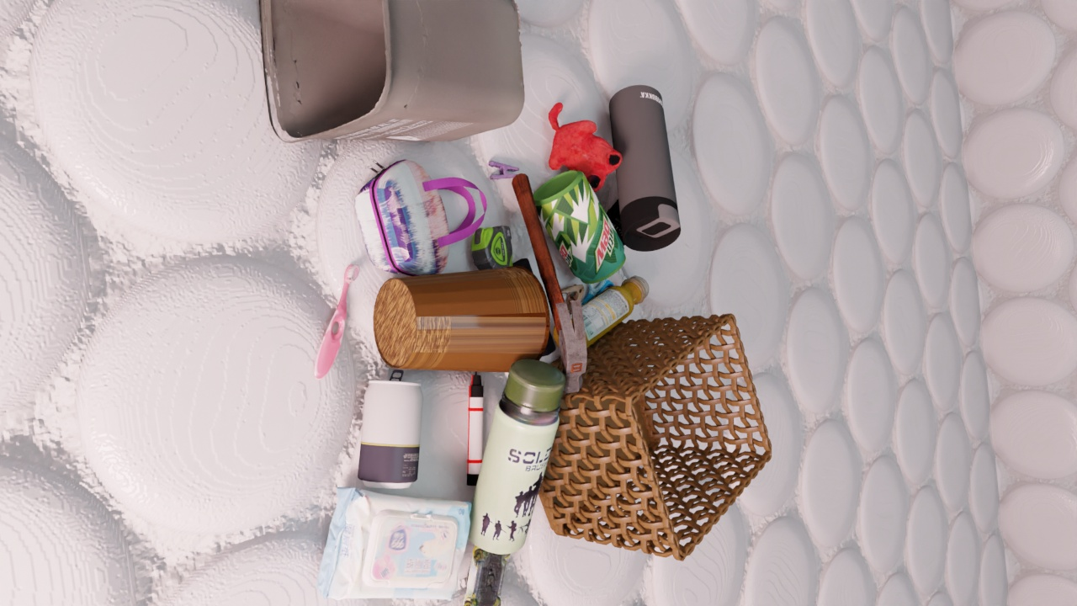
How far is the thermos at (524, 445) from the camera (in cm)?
91.2
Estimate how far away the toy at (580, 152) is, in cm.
111.4
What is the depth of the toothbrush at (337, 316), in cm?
84.2
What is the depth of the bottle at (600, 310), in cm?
111.0
